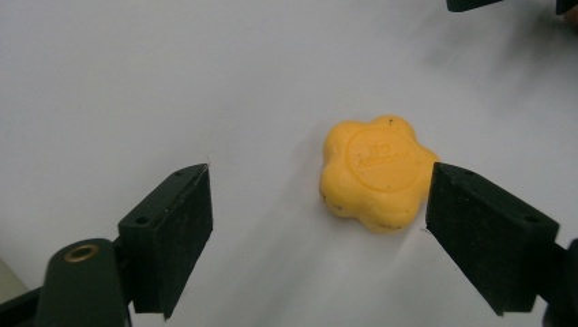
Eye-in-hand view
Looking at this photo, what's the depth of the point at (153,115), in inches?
8
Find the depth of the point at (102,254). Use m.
0.06
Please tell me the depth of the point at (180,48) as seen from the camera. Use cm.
24
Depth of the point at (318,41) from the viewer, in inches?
9
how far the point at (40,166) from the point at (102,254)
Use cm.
18
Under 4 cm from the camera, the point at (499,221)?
nope
